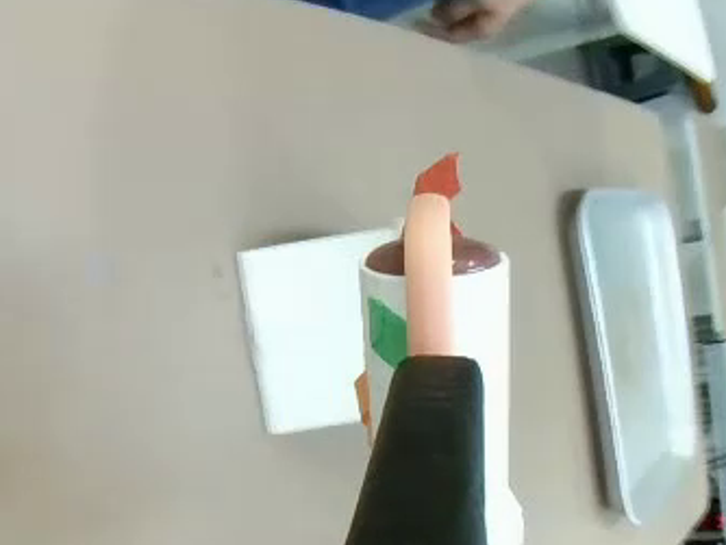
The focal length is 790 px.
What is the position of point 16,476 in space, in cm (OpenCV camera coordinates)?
(-15.0, 8.5, 31.0)

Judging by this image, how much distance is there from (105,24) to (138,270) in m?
0.13

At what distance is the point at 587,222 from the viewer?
811mm

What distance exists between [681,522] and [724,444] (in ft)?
3.62

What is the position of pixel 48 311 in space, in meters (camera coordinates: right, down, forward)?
(-0.141, 0.015, 0.336)

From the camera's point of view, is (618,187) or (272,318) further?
(618,187)

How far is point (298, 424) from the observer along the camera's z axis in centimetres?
42.4

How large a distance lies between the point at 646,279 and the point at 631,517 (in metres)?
0.33

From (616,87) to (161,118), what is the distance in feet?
11.33

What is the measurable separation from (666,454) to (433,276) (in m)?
0.88

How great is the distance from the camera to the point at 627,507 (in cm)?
73.7

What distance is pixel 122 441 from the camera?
355 mm

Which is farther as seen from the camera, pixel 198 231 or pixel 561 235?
pixel 561 235

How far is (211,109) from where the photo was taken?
0.43m

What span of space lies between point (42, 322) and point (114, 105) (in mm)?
117

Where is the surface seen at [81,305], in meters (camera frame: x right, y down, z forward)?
(-0.130, 0.013, 0.349)

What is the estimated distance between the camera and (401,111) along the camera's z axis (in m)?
0.57

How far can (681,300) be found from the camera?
3.211 feet

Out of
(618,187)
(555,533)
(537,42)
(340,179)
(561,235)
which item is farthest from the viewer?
(537,42)

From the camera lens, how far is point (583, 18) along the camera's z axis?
4.499ft

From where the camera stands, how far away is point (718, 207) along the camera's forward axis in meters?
2.04

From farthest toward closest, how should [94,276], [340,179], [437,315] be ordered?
[340,179], [94,276], [437,315]

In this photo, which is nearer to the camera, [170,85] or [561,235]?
[170,85]
